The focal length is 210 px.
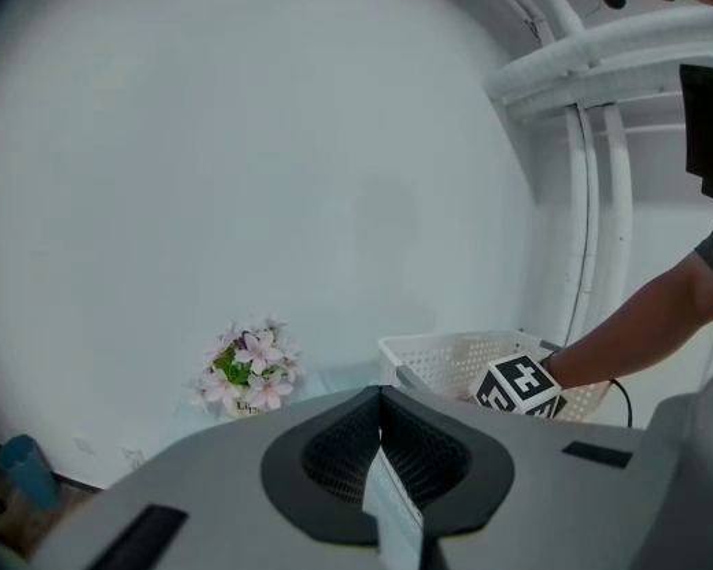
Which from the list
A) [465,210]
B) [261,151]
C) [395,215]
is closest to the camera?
[261,151]

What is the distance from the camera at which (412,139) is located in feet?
1.815

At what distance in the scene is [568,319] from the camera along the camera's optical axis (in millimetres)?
602

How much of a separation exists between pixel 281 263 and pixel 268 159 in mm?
258

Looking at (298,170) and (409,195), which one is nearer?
(298,170)

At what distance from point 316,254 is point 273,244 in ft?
0.351

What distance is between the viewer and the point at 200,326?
1.492ft

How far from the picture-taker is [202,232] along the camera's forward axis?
424 mm

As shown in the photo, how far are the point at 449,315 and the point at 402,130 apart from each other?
0.657m

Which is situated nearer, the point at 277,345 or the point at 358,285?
the point at 277,345

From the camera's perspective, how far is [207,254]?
1.433ft

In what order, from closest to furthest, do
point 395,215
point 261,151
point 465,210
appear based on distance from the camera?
point 261,151 → point 395,215 → point 465,210

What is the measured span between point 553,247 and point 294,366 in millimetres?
1263

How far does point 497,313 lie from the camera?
2.745ft

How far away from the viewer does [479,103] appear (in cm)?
61.8

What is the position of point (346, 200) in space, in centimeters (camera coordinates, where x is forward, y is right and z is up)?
(52.6, -3.0, 22.3)

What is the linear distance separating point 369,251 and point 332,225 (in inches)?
4.91

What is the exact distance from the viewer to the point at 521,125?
732 mm

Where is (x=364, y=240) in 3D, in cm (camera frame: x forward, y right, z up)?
(56.2, 2.0, 12.3)

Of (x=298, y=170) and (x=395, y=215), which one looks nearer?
(x=298, y=170)

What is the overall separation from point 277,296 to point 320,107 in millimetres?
511

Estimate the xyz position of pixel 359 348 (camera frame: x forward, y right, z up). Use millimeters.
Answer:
(614, 9, -194)

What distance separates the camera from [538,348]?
0.320 meters
